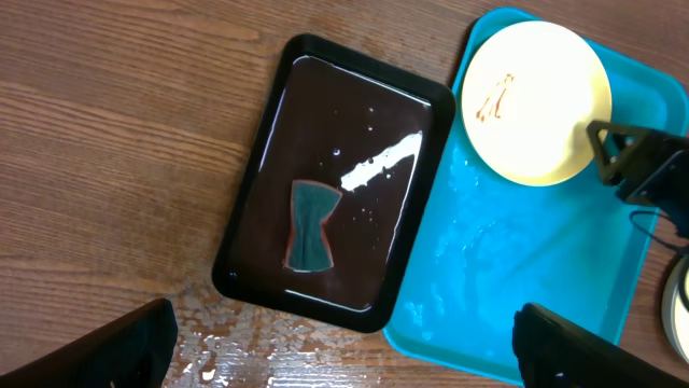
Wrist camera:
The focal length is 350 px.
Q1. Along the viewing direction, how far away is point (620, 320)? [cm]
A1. 43.6 centimetres

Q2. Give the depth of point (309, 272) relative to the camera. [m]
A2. 0.386 metres

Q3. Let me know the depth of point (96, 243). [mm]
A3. 355 millimetres

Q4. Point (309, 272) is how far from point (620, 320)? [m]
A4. 0.396 metres

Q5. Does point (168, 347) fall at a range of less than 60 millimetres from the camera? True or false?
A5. False

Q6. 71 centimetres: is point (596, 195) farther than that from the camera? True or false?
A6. False

